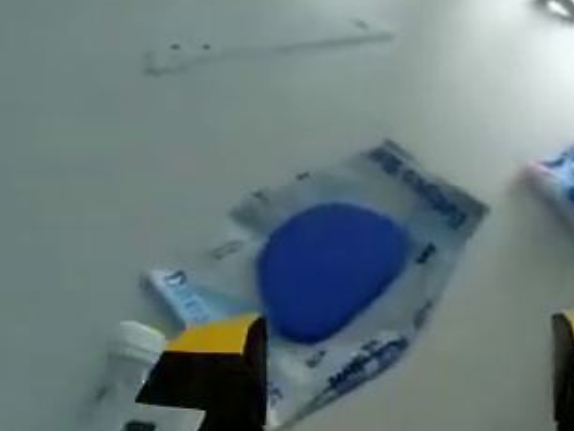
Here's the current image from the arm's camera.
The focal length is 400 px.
depth of the white cap at (132, 347) (cm): 17.5
measured depth of the point at (447, 276) (cm): 25.9
farther from camera (the point at (349, 407) vs the long pale ruler at (267, 44)): long pale ruler at (267, 44)
the point at (372, 53) rearward offset from the point at (295, 118) (cm): 8.0
the point at (267, 113) z distance from camera (cm): 33.8
distance from camera to the point at (276, 263) (cm): 24.3
the long pale ruler at (267, 44) distance from the white cap at (132, 347) (cm): 33.8
the point at (122, 237) camera range (cm): 25.6
